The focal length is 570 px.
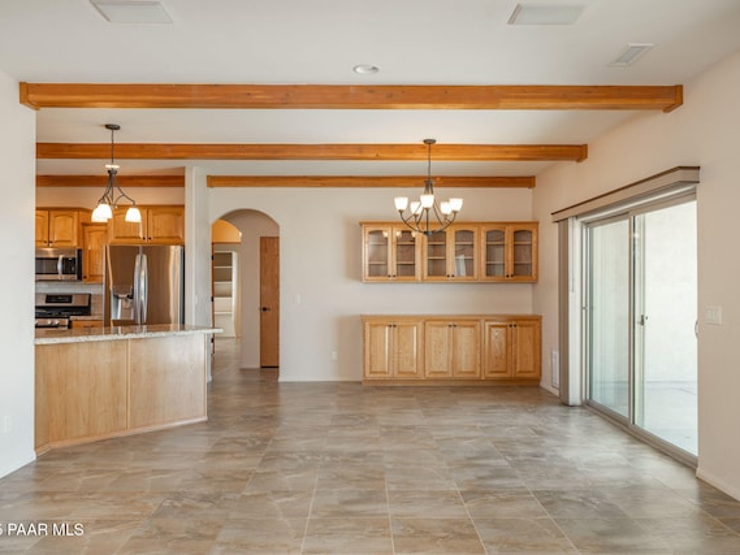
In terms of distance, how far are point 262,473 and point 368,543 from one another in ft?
4.25

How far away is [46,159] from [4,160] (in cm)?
246

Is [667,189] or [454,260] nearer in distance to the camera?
[667,189]

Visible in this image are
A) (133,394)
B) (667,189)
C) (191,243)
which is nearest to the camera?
(667,189)

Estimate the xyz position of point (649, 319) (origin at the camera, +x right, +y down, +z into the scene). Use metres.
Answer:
(2.35, 0.35, 4.76)

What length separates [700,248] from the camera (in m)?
3.87

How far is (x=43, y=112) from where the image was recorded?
471cm

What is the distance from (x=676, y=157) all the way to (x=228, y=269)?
11.2 metres

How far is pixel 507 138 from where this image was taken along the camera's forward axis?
18.5ft

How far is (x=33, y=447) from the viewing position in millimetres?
4241

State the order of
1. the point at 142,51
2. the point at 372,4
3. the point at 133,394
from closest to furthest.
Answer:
the point at 372,4 → the point at 142,51 → the point at 133,394

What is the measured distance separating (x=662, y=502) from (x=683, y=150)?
7.88 feet

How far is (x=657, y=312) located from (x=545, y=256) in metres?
2.59

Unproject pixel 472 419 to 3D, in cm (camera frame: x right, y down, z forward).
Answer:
(100, 138, 550)

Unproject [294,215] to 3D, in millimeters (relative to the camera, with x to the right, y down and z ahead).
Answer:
(-1020, -844, 7673)

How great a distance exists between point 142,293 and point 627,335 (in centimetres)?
547

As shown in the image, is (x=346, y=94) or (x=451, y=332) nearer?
(x=346, y=94)

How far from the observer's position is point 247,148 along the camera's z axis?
19.1 ft

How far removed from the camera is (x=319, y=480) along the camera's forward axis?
3793 mm

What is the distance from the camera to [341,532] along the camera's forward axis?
299 cm

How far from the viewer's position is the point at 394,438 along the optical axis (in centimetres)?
481

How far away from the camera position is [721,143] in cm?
362
